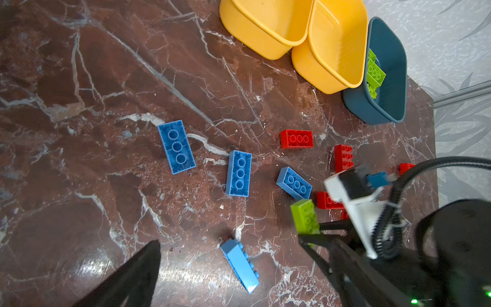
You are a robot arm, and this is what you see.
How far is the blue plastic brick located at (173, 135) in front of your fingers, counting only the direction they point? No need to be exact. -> Only counting the approach direction, the blue plastic brick located at (173, 135) is forward of the fingertip plane by 0.16 m.
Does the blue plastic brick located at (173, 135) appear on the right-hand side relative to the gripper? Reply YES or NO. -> NO
